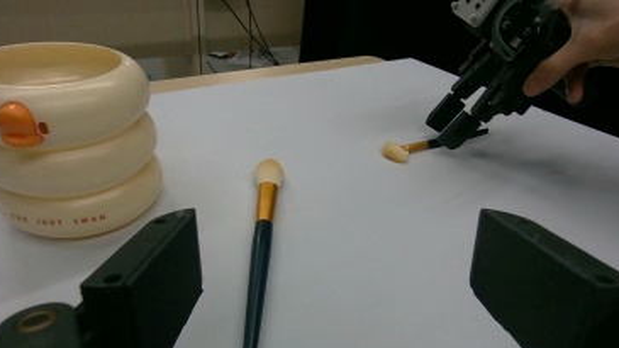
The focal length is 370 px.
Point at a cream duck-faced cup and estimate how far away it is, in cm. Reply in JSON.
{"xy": [48, 99], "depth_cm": 18.2}
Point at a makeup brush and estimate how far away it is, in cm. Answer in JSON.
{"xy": [268, 174], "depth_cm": 29.7}
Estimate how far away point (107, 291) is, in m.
0.064
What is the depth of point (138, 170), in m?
0.241
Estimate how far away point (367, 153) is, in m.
0.371
